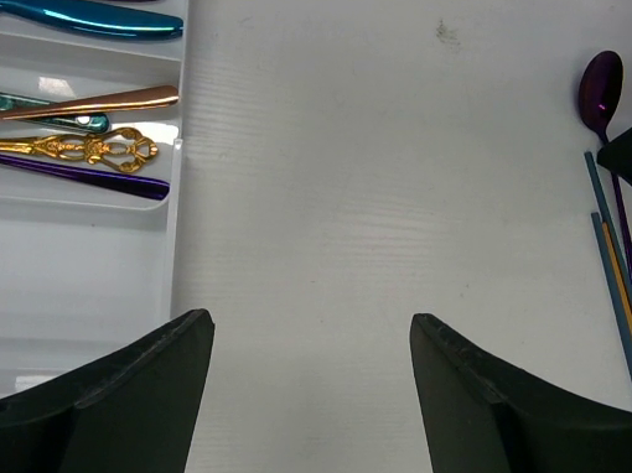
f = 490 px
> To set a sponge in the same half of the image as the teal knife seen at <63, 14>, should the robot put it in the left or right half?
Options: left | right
left
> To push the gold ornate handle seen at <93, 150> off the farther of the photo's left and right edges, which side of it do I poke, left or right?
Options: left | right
left
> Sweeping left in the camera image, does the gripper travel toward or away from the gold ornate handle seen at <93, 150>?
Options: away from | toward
toward
